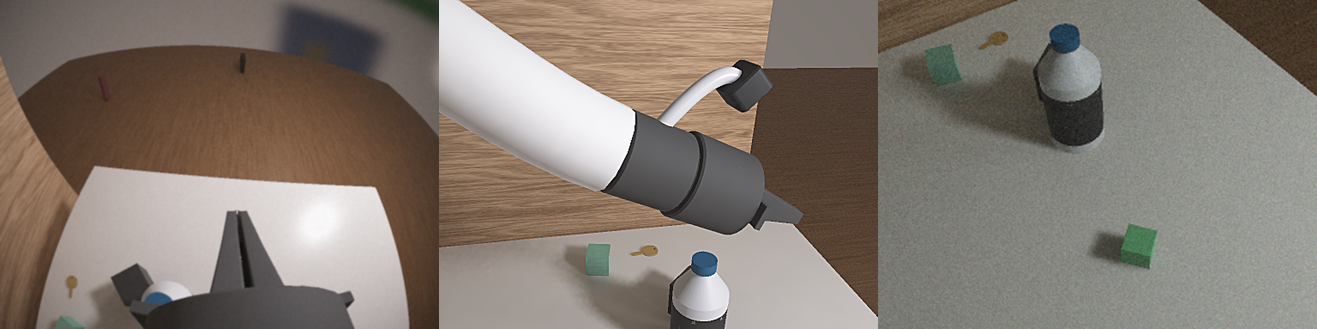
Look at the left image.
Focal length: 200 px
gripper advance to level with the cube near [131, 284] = 5 centimetres
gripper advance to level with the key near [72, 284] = 4 centimetres
